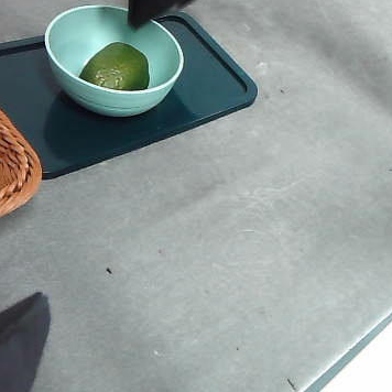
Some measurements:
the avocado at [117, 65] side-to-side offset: left: 4 in
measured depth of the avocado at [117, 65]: 18 in
